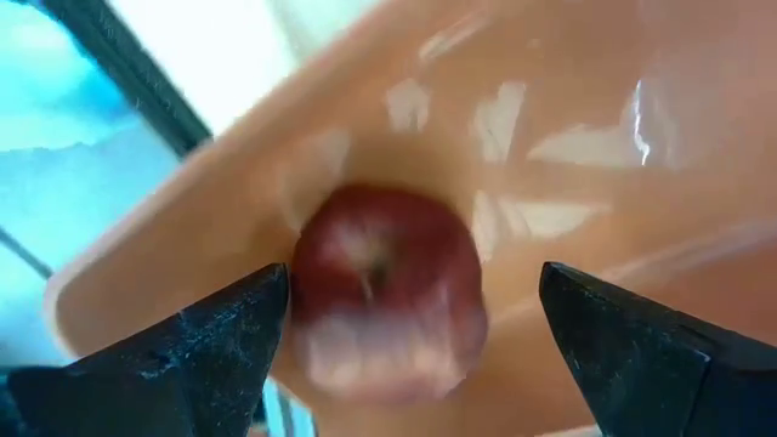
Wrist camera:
Q1. In the wrist image, what vertical offset does the apple have from the end effector's pointing axis?
A1. down: 9 mm

Q2. Where along the depth axis is the apple, counting from the camera?
A2. 110 mm

